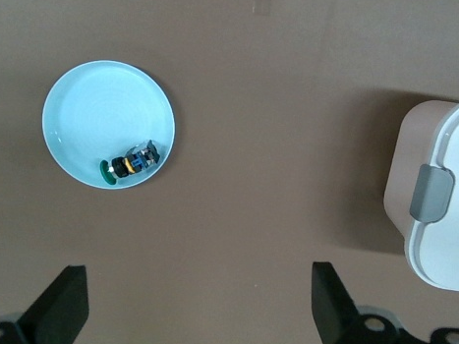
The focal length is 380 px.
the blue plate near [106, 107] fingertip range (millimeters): 423
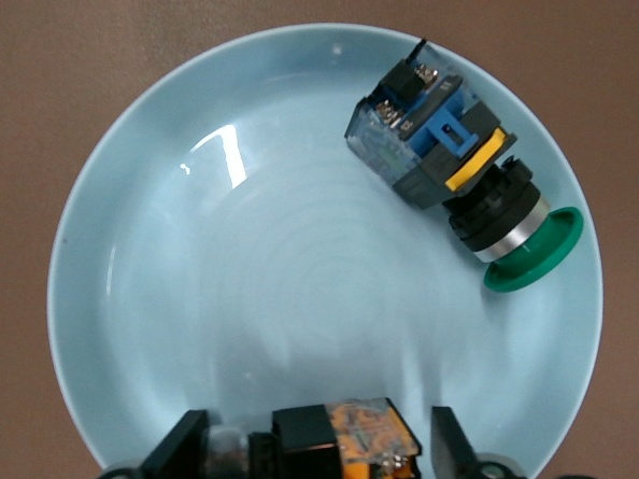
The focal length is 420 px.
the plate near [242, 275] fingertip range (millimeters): 65
